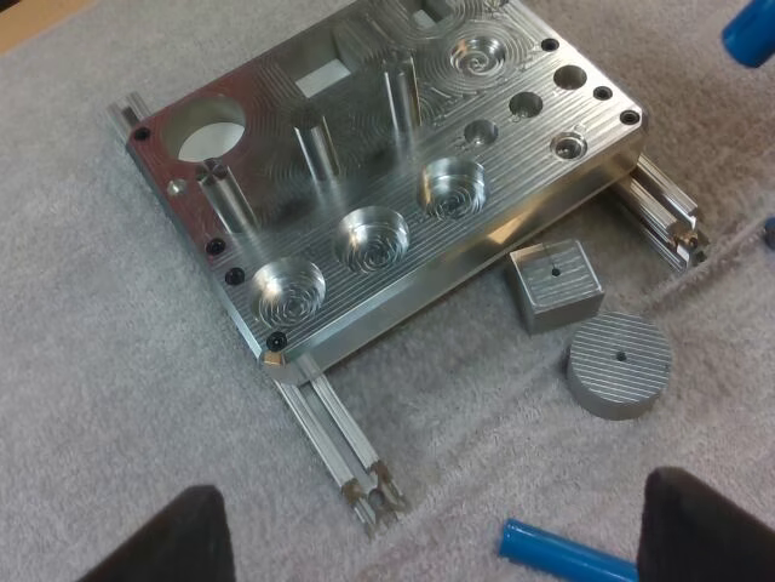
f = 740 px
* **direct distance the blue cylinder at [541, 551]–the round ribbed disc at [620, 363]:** 10cm.
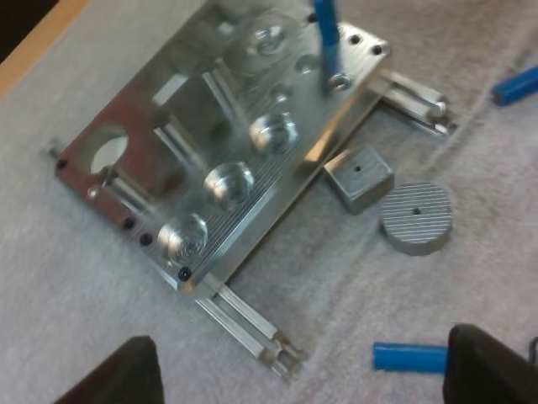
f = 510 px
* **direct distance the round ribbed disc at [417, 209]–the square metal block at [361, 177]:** 5cm.
